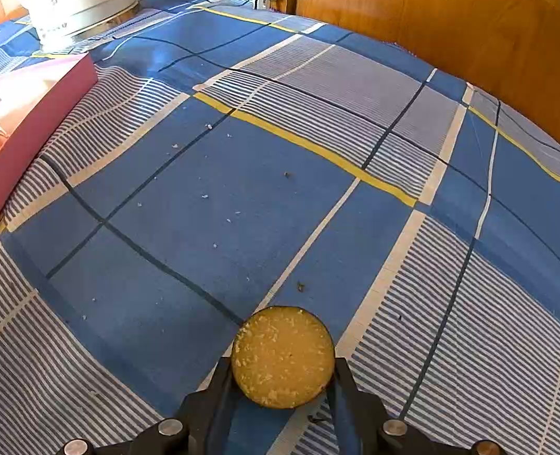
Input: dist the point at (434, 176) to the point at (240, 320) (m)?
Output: 0.147 m.
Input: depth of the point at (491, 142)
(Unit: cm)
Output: 21.9 cm.
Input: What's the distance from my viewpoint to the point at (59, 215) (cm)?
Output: 14.8 cm.
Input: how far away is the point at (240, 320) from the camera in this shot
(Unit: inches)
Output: 5.1 in.
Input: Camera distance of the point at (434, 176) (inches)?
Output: 7.3 in.
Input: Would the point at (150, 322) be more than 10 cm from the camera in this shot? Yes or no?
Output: Yes.
